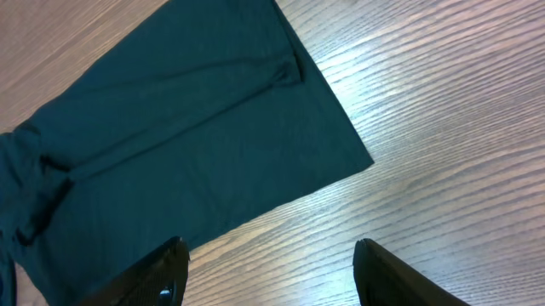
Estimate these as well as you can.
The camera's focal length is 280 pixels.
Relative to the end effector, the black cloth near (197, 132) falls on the left.
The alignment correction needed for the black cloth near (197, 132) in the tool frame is 9.9cm to the left and 6.0cm down.
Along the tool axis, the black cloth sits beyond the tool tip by 27.8cm.
